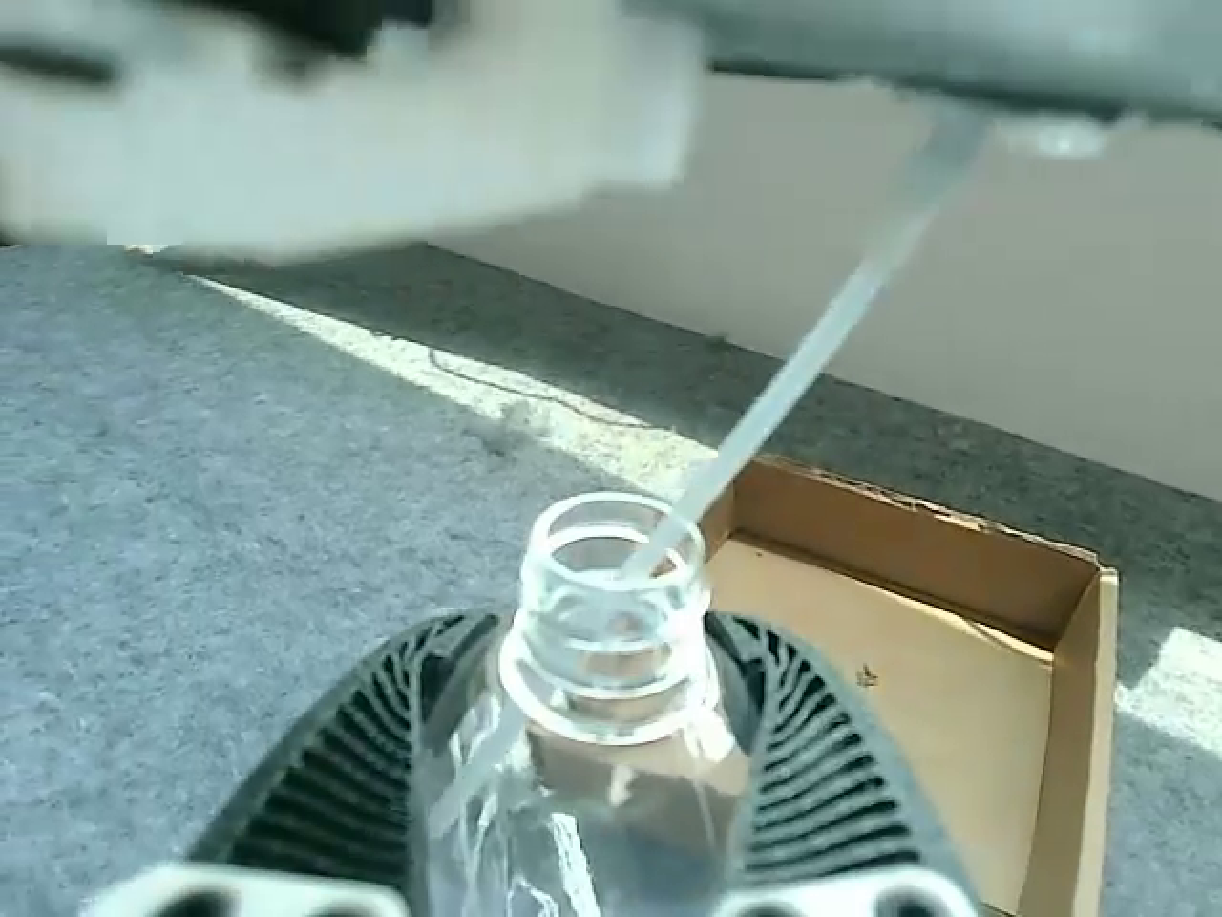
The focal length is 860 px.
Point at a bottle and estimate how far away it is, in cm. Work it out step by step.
Location: (600, 812)
Edges: (463, 704), (724, 704)
Size in pixels = 724 − 463 = 261 px
Physical size ≈ 3.2 cm
Depth = focal length × physical size ÷ size in pixels = 860 × 3.2 ÷ 261 = 10.5 cm
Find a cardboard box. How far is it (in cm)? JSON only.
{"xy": [974, 629], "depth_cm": 33.9}
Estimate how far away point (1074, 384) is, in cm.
44.0
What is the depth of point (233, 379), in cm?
46.9
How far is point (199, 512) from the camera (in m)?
0.377
